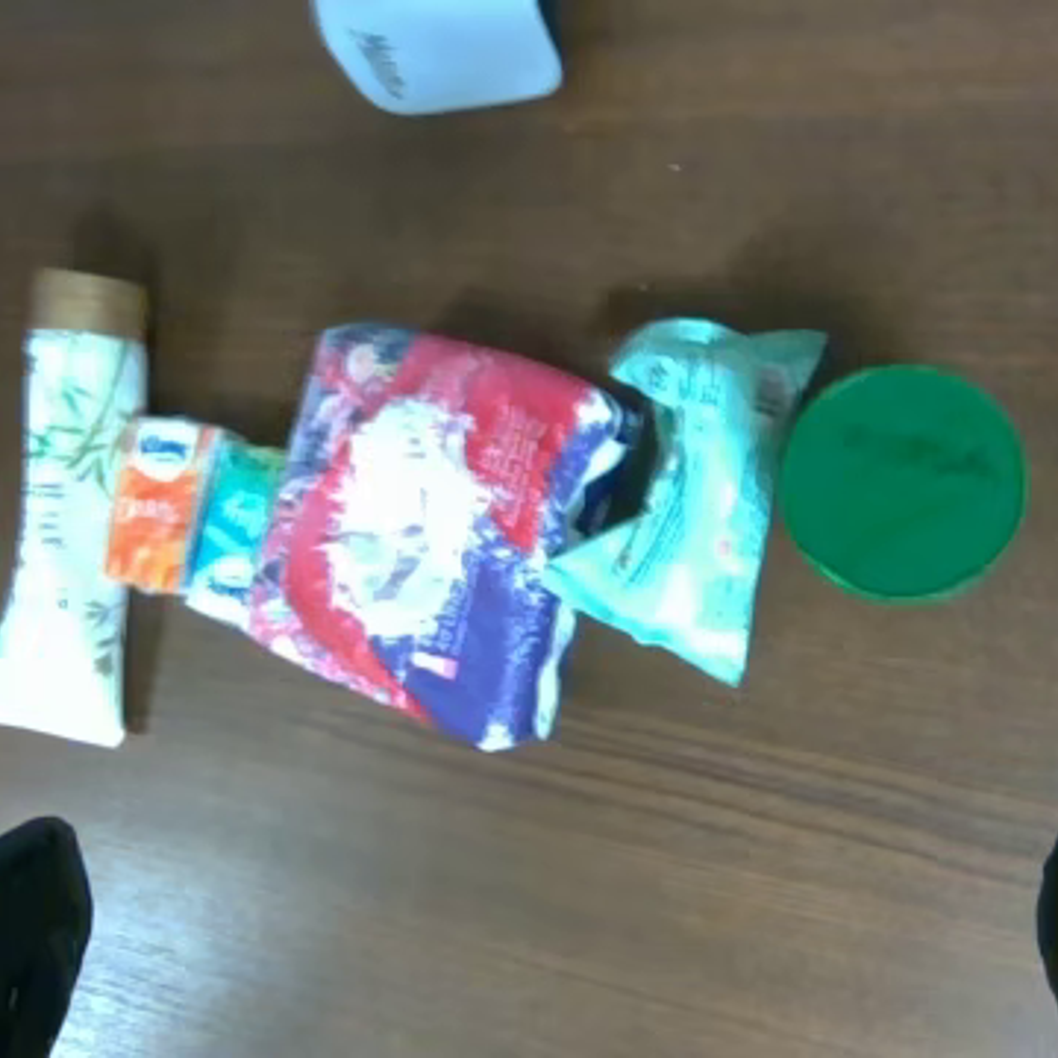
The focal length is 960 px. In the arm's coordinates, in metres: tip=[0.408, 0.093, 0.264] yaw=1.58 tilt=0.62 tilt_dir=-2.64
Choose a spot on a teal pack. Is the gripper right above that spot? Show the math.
Teal pack: pixel (656, 577)
Going straight down, the gripper lands at: (791, 697)
Gap right in the picture ~ -0.041 m
Gap up in the picture ~ 0.042 m
Picture right, in the arm's axes = (cos(yaw), sin(yaw)) = (cos(1.58), sin(1.58)) = (-0.009, 1.000)
Picture up, in the arm's axes = (-sin(yaw), cos(yaw)) = (-1.000, -0.009)
Move = gap right * picture right + gap up * picture up = -0.041 * (-0.009, 1.000) + 0.042 * (-1.000, -0.009) = (-0.042, -0.041) m
Target = tip + move = (0.408, 0.093) + (-0.042, -0.041) = (0.366, 0.052) m
Distance to move = sqrt((-0.042)**2 + (-0.041)**2) = 0.059 m
Lined up (within 0.02 m)? 0.059 >= 0.02, so no
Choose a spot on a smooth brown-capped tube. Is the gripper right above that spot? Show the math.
Smooth brown-capped tube: pixel (80, 304)
Going straight down, the gripper lands at: (791, 697)
Gap right in the picture ~ -0.293 m
Gap up in the picture ~ 0.165 m
Picture right, in the arm's axes = (cos(yaw), sin(yaw)) = (cos(1.58), sin(1.58)) = (-0.009, 1.000)
Picture up, in the arm's axes = (-sin(yaw), cos(yaw)) = (-1.000, -0.009)
Move = gap right * picture right + gap up * picture up = -0.293 * (-0.009, 1.000) + 0.165 * (-1.000, -0.009) = (-0.162, -0.294) m
Target = tip + move = (0.408, 0.093) + (-0.162, -0.294) = (0.246, -0.201) m
Distance to move = sqrt((-0.162)**2 + (-0.294)**2) = 0.336 m
Lined up (within 0.02 m)? 0.336 >= 0.02, so no
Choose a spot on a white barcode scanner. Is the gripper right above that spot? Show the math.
White barcode scanner: pixel (433, 57)
Going straight down, the gripper lands at: (791, 697)
Gap right in the picture ~ -0.131 m
Gap up in the picture ~ 0.253 m
Picture right, in the arm's axes = (cos(yaw), sin(yaw)) = (cos(1.58), sin(1.58)) = (-0.009, 1.000)
Picture up, in the arm's axes = (-sin(yaw), cos(yaw)) = (-1.000, -0.009)
Move = gap right * picture right + gap up * picture up = -0.131 * (-0.009, 1.000) + 0.253 * (-1.000, -0.009) = (-0.252, -0.133) m
Target = tip + move = (0.408, 0.093) + (-0.252, -0.133) = (0.156, -0.040) m
Distance to move = sqrt((-0.252)**2 + (-0.133)**2) = 0.285 m
Lined up (within 0.02 m)? 0.285 >= 0.02, so no
